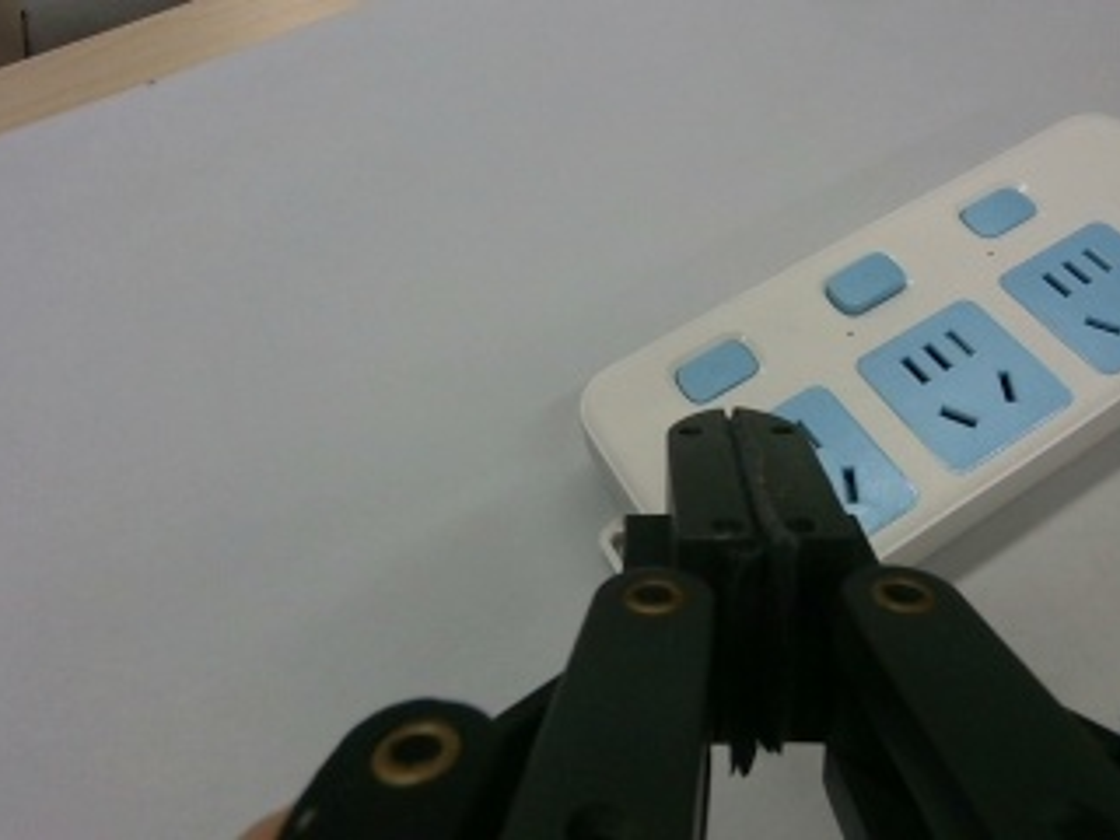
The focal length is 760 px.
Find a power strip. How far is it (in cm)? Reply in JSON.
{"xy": [999, 320], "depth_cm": 17.5}
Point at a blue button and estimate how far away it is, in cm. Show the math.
Position in the image: (866, 285)
Endpoints: (830, 302), (896, 269)
Apparent size = √((896 - 830)² + (302 - 269)²) = 74 px
Physical size ≈ 1.8 cm
Depth = focal length × physical size / apparent size = 760 × 1.8 / 74 = 18.5 cm
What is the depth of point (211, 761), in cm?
16.7
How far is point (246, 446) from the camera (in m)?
0.21
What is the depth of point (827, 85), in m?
0.27
